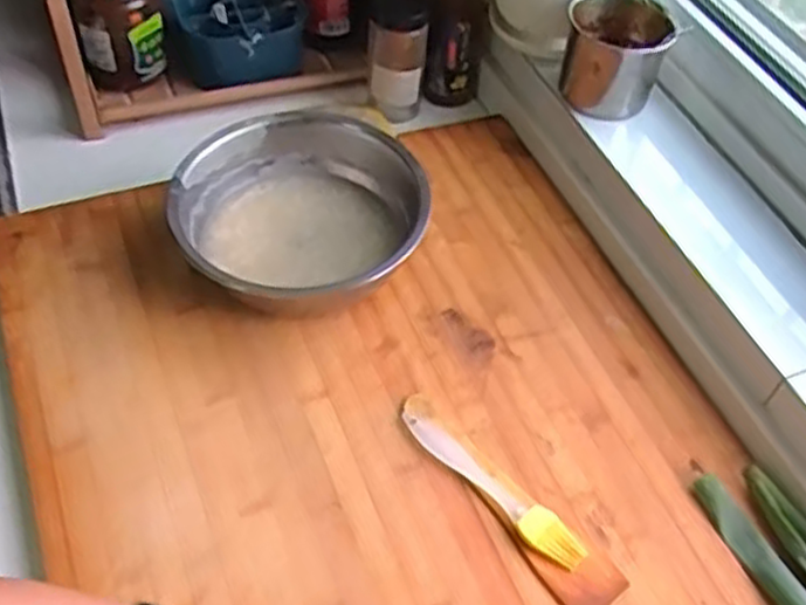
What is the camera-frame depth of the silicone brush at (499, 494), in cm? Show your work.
Edge pixels: (401, 410), (582, 563)
Real size parallel to the image plane ≈ 16.6 cm
Size in the image = √((582 - 401)² + (563 - 410)²) = 237 px
Focal length ≈ 840 px
Depth = focal length × real size / size in the image = 840 × 16.6 / 237 = 58.8 cm
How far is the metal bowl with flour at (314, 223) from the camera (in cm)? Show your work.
Edge pixels: (165, 207), (431, 207)
Real size parallel to the image plane ≈ 21.6 cm
Size in the image = 431 - 165 = 266 px
Depth = focal length × real size / size in the image = 840 × 21.6 / 266 = 68.2 cm
